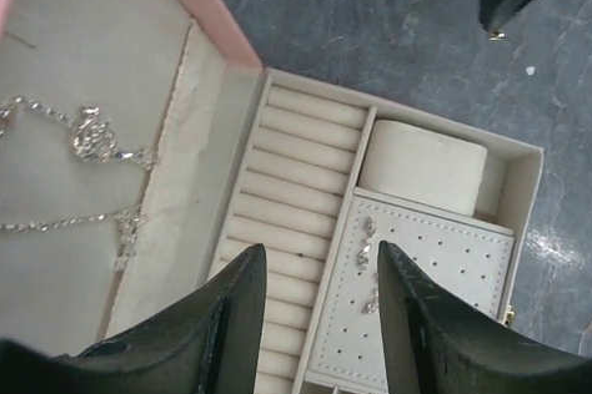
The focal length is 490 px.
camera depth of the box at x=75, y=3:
6 inches
